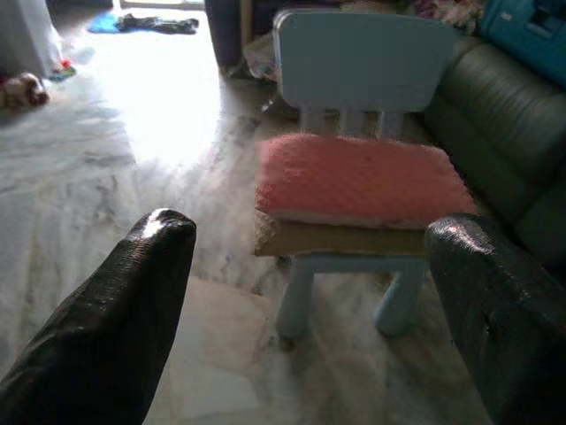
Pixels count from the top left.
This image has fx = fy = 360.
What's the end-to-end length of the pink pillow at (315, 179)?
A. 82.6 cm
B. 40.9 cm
B.

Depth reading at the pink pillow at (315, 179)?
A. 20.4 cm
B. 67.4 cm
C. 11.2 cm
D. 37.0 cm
B.

